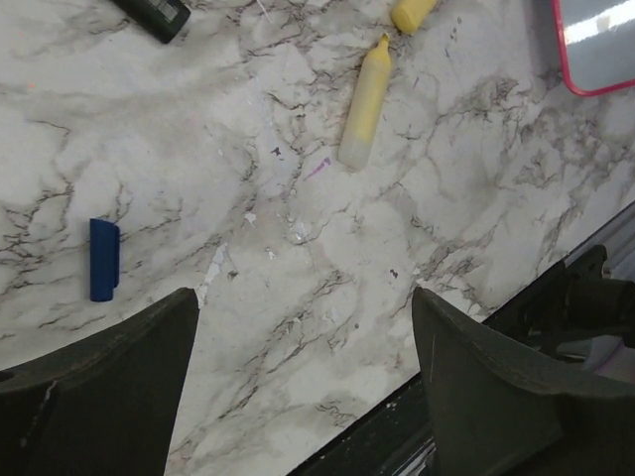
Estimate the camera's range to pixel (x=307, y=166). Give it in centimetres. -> 29.3 centimetres.
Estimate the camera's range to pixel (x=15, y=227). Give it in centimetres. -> 20.3 centimetres.
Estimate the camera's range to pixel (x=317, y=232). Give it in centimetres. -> 30.0 centimetres.
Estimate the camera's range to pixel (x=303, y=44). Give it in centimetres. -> 28.7 centimetres.
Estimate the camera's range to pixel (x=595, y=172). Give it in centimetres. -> 53.6 centimetres.
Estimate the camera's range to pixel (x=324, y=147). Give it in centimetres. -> 30.1 centimetres.
